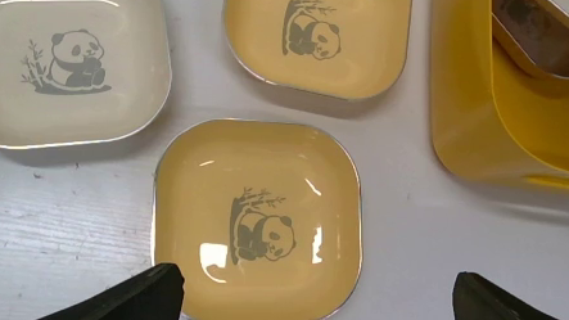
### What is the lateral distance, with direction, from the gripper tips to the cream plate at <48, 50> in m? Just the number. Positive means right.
-0.199

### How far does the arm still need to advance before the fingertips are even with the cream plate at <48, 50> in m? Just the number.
0.235

